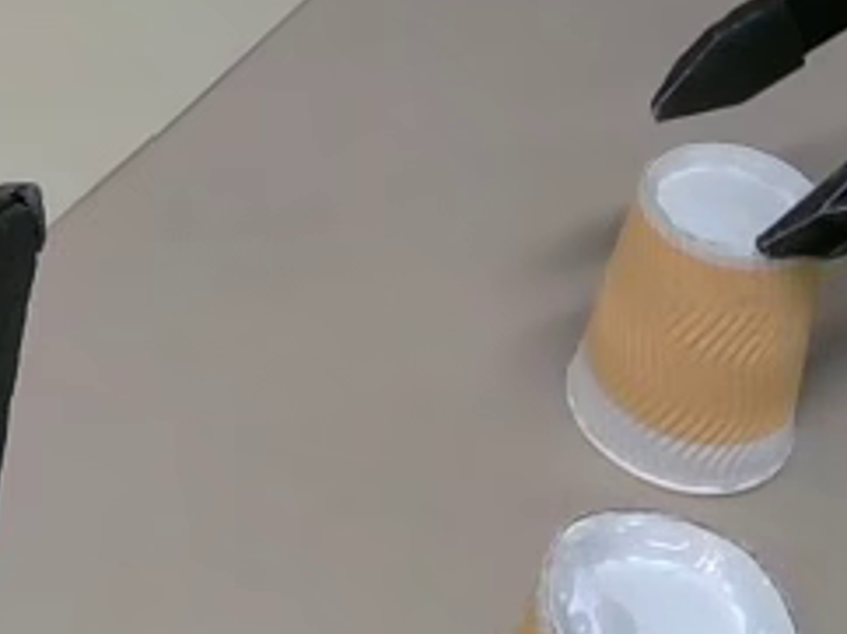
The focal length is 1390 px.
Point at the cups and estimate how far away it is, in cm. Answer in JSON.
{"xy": [698, 320], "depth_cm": 37.5}
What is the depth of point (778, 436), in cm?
39.8
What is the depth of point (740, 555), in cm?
26.6
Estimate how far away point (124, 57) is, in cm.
55.3
